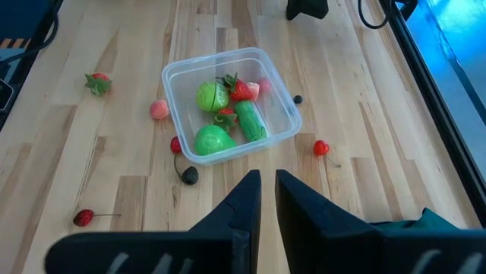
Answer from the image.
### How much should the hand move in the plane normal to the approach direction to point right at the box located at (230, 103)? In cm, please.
3.6 left and 3.6 down

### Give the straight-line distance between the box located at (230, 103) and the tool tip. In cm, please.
32.1

